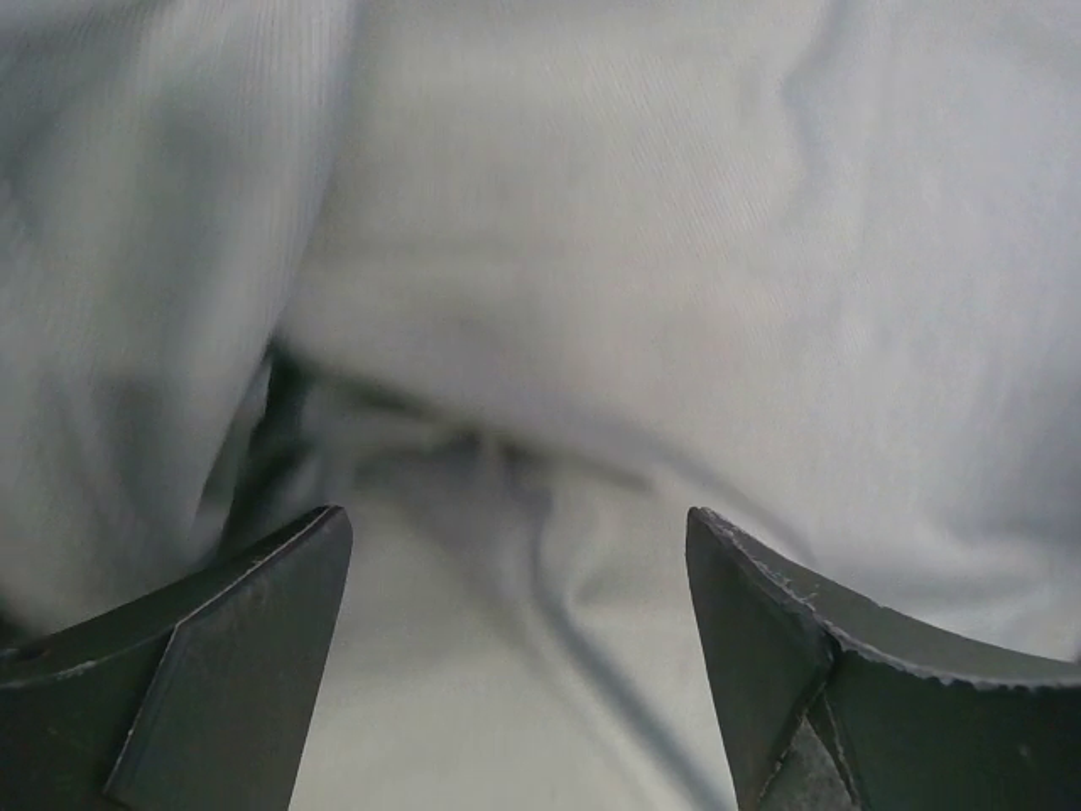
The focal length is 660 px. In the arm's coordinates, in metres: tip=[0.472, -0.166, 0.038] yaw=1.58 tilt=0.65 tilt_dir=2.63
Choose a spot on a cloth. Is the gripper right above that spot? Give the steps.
Cloth: at (598, 266)
Where the gripper would land: (484, 480)
Error right in the image: about 0.030 m
Error up in the image: about 0.054 m
Image right, in the arm's axes = (cos(yaw), sin(yaw)) = (cos(1.58), sin(1.58)) = (-0.009, 1.000)
Image up, in the arm's axes = (-sin(yaw), cos(yaw)) = (-1.000, -0.009)
Move = error right * image right + error up * image up = 0.030 * (-0.009, 1.000) + 0.054 * (-1.000, -0.009) = (-0.054, 0.030) m
Target = tip + move = (0.472, -0.166) + (-0.054, 0.030) = (0.418, -0.136) m
Length of the move = sqrt((-0.054)^2 + 0.030^2) = 0.062 m
Lined up (within 0.02 m)? 0.062 >= 0.02, so no
